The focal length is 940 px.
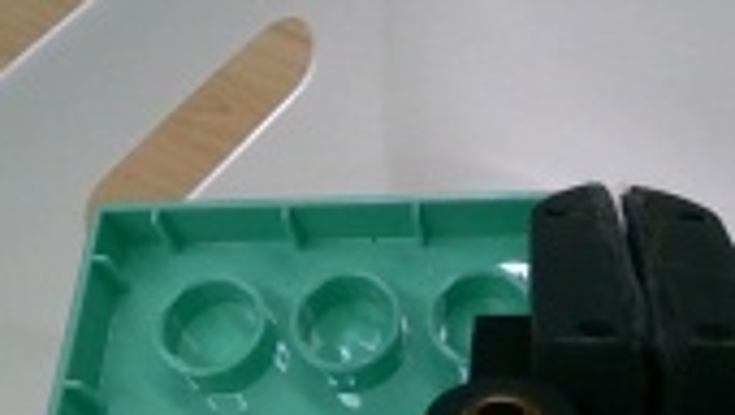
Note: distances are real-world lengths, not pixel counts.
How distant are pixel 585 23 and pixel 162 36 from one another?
11.3 centimetres

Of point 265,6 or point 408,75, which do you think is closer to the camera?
point 265,6

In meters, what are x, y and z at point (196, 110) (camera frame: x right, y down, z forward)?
(-0.071, -0.042, 0.426)

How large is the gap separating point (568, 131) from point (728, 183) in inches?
2.23

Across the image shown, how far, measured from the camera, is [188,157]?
0.41 metres

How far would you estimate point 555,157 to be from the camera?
0.32 meters

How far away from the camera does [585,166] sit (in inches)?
12.09

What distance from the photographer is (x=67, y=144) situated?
0.23 meters

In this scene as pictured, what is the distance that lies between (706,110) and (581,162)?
0.199 feet

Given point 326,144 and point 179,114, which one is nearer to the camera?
point 326,144

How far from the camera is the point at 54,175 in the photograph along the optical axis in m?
0.23

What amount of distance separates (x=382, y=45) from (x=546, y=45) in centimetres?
5.1

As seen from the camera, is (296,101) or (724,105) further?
(296,101)

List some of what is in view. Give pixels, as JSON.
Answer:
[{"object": "green plate", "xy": [274, 330]}]

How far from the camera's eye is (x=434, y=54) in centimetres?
30.2

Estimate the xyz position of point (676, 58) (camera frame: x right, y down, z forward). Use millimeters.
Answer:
(84, -41, 247)

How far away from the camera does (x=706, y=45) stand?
0.24m

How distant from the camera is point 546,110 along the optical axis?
0.30 m
